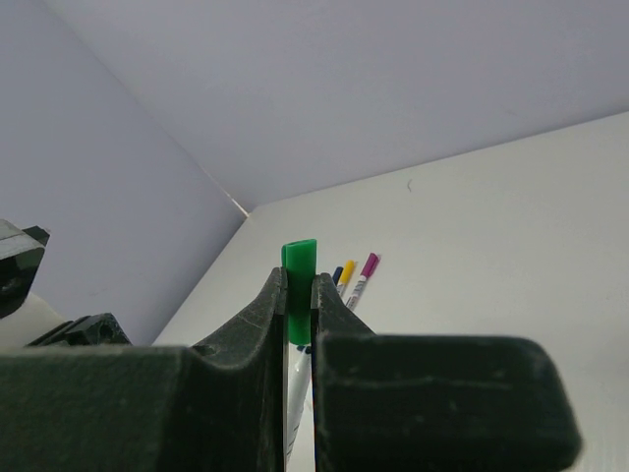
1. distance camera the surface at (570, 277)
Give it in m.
Around 0.372 metres.
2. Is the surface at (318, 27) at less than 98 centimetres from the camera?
Yes.
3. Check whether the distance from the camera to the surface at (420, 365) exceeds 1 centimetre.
Yes.
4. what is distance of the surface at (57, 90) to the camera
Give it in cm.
The camera is 76.3 centimetres from the surface at (57, 90).
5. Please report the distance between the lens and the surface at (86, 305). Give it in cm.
It's roughly 75.5 centimetres from the lens.
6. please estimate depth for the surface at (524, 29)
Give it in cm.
The depth is 47.3 centimetres.
